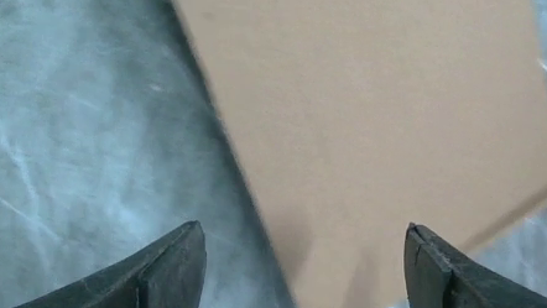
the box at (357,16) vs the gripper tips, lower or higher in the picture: higher
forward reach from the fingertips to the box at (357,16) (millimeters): 84
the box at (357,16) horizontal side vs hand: right
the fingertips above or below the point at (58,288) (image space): above
